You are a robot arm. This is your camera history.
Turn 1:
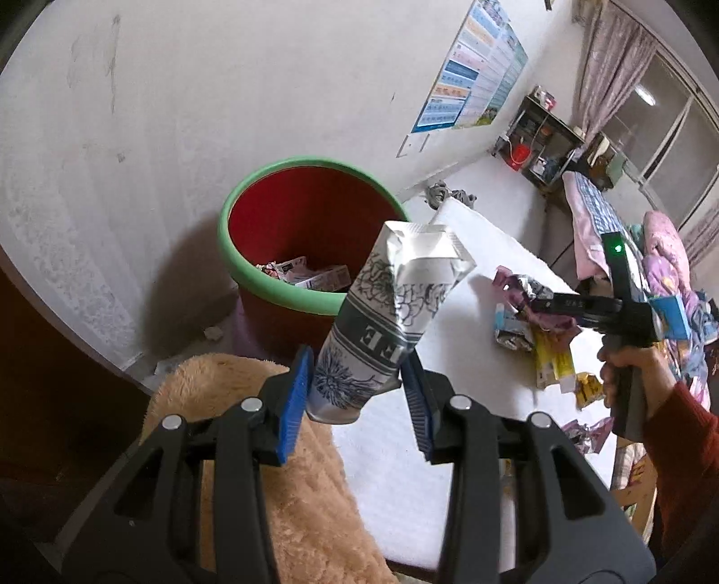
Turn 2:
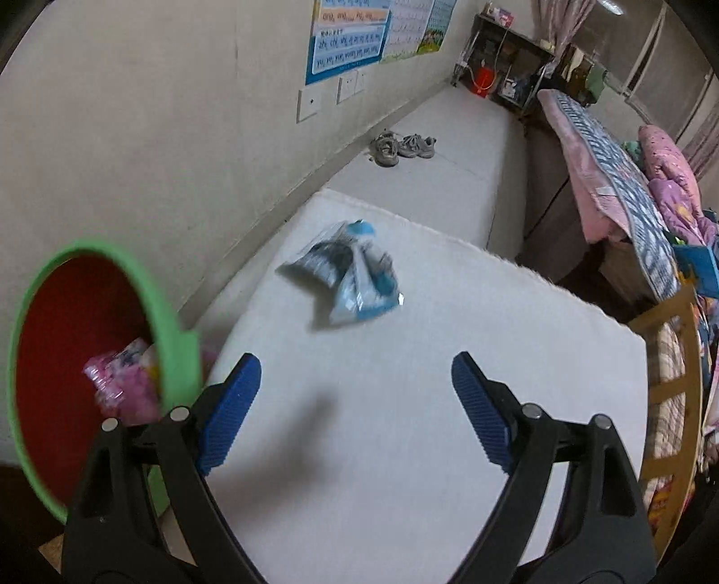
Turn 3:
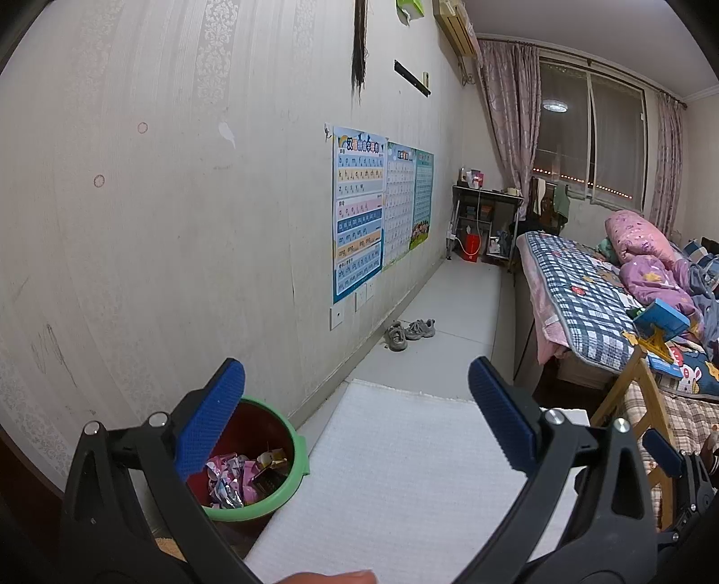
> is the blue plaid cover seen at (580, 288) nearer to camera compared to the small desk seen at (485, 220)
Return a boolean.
True
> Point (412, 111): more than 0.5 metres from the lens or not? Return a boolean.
True
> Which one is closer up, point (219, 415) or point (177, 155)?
Point (219, 415)
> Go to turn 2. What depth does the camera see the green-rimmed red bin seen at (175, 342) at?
Approx. 0.149 metres
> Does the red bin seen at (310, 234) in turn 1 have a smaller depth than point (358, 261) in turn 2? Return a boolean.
False
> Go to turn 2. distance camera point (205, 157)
Approx. 0.395 metres
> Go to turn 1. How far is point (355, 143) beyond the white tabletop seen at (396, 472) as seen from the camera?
Approx. 0.416 metres
